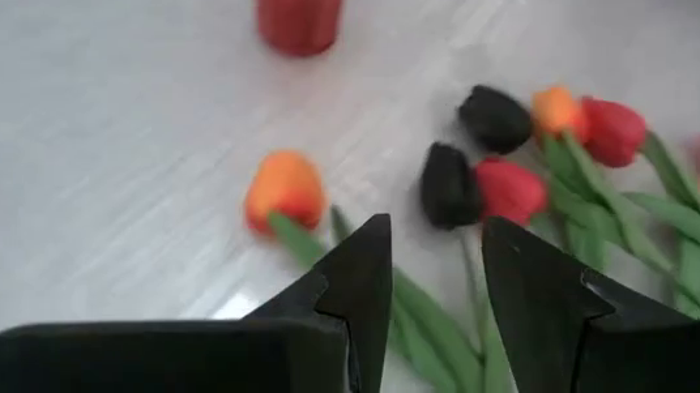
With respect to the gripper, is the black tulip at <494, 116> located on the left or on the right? right
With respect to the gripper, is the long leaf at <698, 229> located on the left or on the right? right
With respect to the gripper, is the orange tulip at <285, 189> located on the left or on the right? left
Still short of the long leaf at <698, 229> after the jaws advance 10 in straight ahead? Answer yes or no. no
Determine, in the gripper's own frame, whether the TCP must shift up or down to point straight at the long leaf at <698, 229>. down
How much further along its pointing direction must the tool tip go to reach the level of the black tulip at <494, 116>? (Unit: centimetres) 14.7
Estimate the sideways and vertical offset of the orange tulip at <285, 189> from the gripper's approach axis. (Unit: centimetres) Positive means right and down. -6.3, 2.4
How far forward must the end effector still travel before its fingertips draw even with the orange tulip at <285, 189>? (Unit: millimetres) 84
